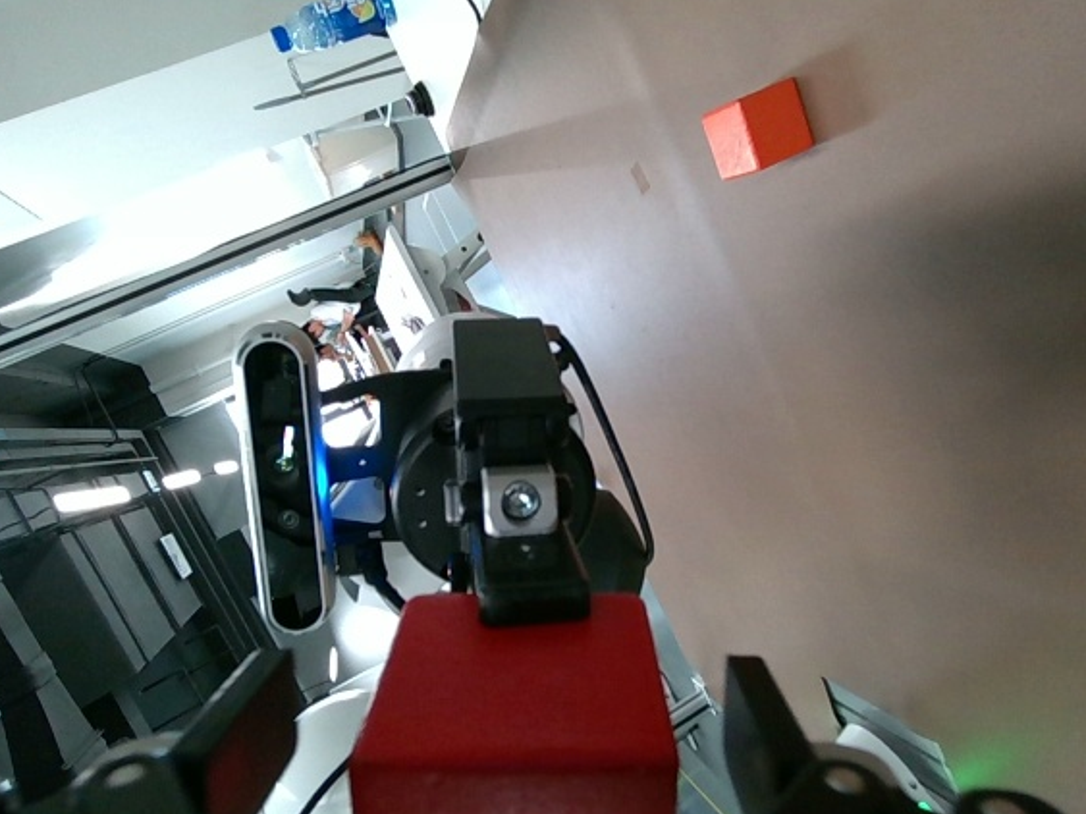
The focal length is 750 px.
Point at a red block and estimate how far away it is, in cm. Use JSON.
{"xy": [515, 745], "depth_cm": 16.5}
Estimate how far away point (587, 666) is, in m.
0.189
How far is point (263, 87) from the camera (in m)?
2.656
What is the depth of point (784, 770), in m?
0.113
